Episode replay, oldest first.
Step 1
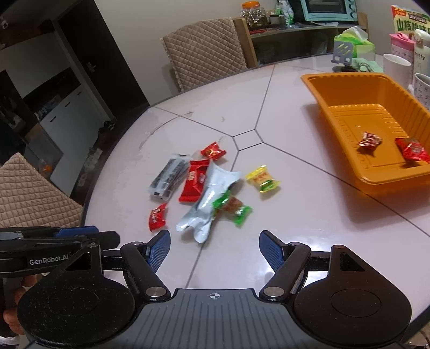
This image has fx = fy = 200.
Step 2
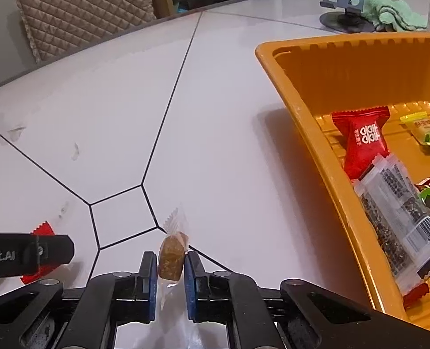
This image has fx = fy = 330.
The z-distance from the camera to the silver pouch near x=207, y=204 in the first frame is 0.252 meters.
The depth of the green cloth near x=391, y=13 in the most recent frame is 0.381 meters.
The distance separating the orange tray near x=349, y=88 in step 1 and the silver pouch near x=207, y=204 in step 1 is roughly 0.359 meters.
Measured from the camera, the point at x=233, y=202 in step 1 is 0.250 meters away.
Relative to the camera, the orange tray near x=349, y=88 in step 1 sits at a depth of 0.303 meters.
